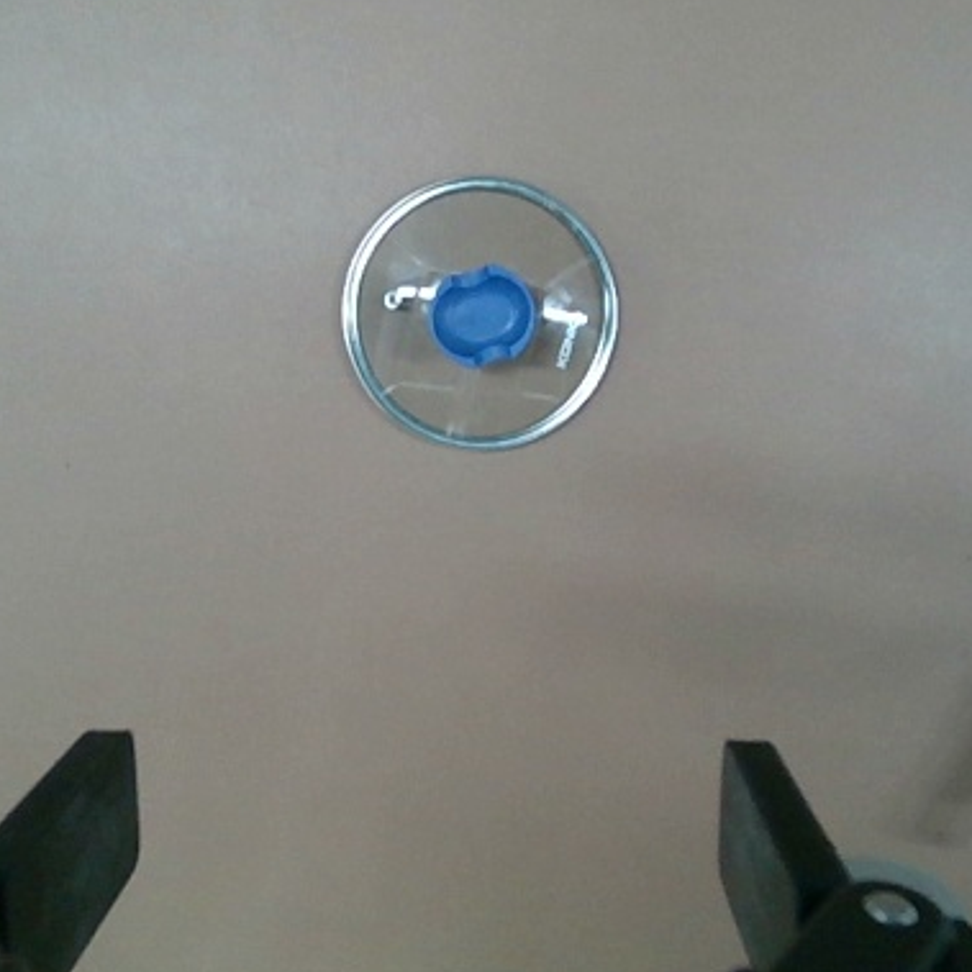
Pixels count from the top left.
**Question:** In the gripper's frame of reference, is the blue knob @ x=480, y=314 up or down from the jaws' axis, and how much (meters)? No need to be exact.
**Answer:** Up by 0.09 meters.

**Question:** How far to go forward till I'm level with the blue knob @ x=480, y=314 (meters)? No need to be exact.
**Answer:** 0.43 meters.

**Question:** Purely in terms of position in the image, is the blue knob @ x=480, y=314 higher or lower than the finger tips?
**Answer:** Higher.

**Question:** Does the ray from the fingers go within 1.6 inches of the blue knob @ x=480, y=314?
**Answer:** No.

